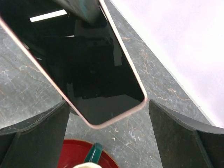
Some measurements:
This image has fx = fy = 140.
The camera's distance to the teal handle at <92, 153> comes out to 248 mm.
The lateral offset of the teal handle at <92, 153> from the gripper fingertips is 33 mm to the left.
